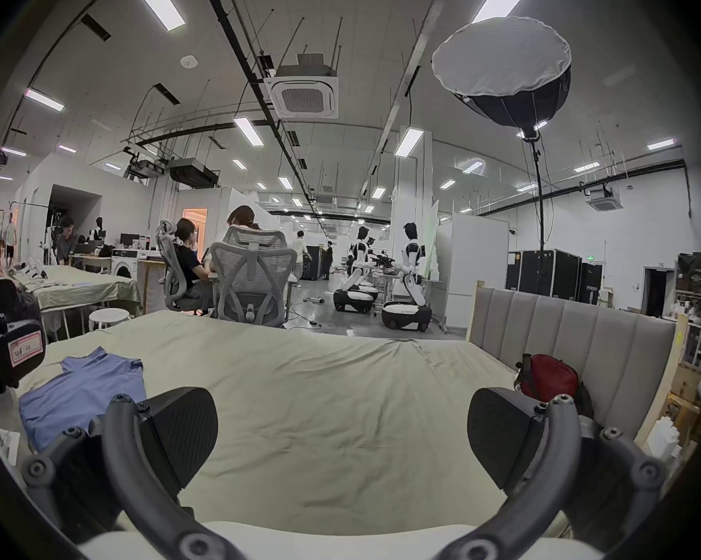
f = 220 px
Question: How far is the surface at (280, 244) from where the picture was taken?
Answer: 1.24 m

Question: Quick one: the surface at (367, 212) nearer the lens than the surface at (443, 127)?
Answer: no

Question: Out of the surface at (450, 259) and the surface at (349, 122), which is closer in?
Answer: the surface at (450, 259)

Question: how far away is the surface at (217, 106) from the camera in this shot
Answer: 3.76 m

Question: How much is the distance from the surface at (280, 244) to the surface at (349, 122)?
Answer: 5.91 m

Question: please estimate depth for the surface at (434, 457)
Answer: 0.38 m

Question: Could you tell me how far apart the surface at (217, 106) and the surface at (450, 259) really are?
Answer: 6.16 m

